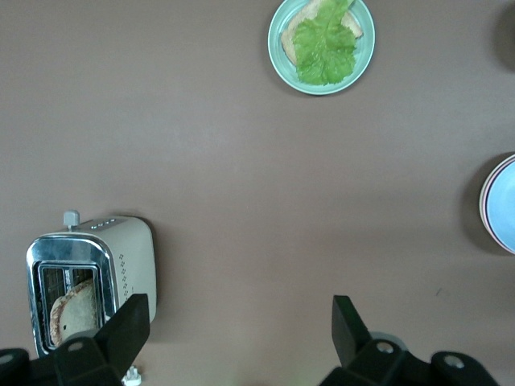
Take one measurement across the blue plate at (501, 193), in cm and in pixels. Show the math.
Physical span ~ 13.6 cm
Edges: (500, 171), (500, 243)
Span in pixels = 243 - 171 = 72 px
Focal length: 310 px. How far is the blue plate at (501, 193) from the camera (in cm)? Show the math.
Depth = focal length * physical span / span in pixels = 310 * 13.6 / 72 = 58.6 cm
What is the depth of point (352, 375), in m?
0.09
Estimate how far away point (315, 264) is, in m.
0.66
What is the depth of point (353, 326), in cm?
12.0
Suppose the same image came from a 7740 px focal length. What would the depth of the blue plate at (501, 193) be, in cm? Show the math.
Depth = focal length * physical span / span in pixels = 7740 * 13.6 / 72 = 1462.0 cm
